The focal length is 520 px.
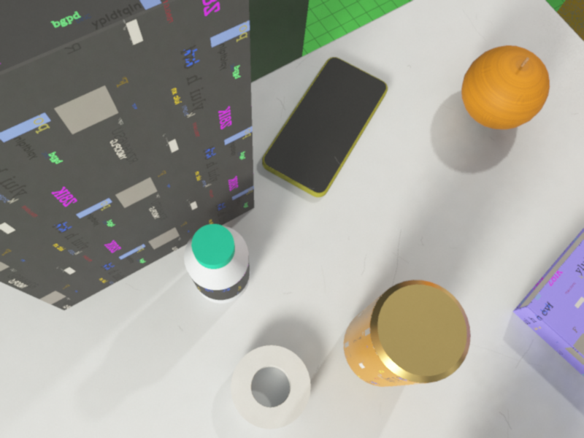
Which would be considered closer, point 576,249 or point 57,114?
point 57,114

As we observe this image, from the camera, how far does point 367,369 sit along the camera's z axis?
0.383m

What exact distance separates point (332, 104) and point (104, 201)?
10.64 inches

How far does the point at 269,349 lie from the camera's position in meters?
0.426

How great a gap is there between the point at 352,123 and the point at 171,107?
0.270m

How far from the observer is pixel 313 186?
48.7 cm

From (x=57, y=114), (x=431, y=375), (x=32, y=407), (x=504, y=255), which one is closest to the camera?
(x=57, y=114)

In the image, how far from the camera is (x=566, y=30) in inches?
22.55

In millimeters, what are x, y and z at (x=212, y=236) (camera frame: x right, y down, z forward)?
(-56, 12, 369)

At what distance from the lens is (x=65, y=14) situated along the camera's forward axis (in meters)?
0.202

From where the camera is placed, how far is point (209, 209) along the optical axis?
42.4cm

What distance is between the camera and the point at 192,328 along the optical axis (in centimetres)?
44.7

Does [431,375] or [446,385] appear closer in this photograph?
[431,375]

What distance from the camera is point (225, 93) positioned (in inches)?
11.29

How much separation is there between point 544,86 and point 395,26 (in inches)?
6.71

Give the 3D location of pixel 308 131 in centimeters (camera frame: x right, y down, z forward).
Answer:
(1.6, -8.4, 50.5)

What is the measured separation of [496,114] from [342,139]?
0.467 feet
